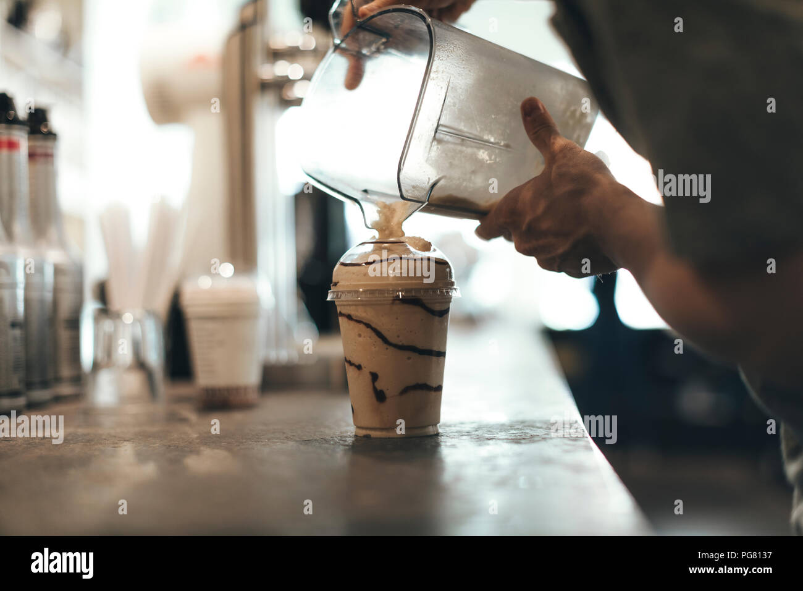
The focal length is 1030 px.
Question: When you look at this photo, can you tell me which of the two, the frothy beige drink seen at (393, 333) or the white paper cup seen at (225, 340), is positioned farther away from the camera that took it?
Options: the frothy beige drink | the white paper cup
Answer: the white paper cup

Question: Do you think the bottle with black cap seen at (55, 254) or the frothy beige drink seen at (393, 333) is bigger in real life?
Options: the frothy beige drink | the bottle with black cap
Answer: the bottle with black cap

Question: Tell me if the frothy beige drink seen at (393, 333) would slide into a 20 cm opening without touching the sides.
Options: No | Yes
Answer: Yes

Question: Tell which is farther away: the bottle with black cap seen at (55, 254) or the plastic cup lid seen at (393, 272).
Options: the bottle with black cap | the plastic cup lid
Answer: the bottle with black cap

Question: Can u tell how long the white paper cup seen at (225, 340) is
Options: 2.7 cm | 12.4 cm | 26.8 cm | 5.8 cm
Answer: 12.4 cm

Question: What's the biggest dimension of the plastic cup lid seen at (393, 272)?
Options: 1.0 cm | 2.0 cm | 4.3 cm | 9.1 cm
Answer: 9.1 cm

